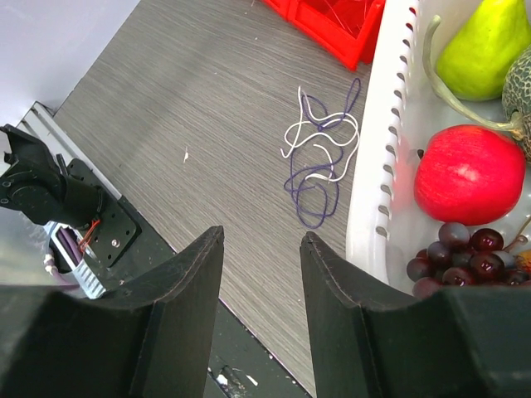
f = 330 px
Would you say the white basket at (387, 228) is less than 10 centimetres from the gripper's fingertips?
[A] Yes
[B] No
A
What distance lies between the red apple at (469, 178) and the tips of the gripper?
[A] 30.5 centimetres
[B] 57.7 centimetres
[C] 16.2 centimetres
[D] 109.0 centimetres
C
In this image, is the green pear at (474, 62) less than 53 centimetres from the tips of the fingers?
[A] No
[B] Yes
B
